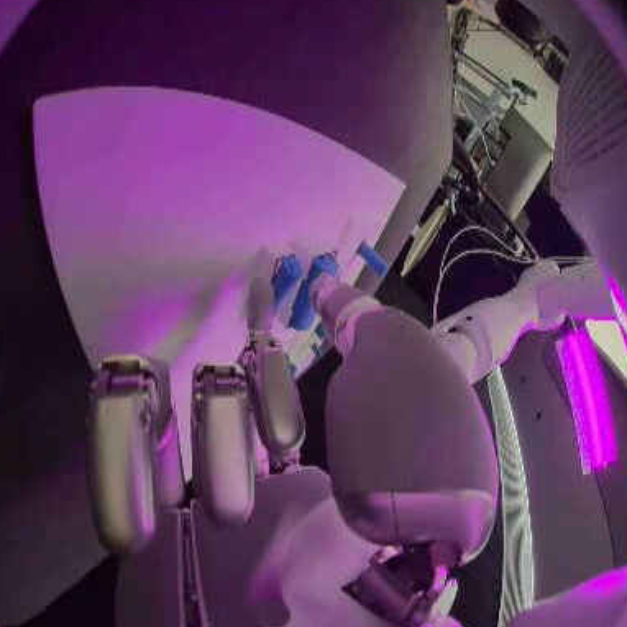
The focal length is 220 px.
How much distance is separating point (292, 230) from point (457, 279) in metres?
2.973

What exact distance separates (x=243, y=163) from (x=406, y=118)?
0.655 feet

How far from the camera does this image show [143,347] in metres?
0.097

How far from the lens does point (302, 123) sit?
10.8cm

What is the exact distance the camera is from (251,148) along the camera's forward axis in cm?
9.4

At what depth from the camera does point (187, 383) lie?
0.150m

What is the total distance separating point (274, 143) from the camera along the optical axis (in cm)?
10.2

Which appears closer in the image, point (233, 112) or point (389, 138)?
point (233, 112)

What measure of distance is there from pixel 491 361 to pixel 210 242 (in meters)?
0.443

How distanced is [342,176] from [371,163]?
0.159 ft

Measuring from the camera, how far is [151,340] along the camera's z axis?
10.1 centimetres

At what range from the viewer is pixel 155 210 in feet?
0.234

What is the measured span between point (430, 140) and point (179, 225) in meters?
0.387

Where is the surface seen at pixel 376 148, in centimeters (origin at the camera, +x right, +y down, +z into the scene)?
(6.0, -12.6, 18.5)

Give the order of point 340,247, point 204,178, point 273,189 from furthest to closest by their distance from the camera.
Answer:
point 340,247
point 273,189
point 204,178

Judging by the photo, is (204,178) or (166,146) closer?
(166,146)

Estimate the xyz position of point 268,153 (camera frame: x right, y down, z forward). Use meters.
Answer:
(-0.022, -0.067, 0.103)

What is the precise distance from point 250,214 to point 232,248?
19 millimetres

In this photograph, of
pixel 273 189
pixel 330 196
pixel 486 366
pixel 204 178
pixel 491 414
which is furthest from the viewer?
pixel 491 414

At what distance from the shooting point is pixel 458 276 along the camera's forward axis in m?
2.457

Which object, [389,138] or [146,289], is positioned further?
[389,138]

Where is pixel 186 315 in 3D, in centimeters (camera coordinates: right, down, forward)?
(-7.5, 0.0, 11.6)

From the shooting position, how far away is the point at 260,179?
10.9 cm
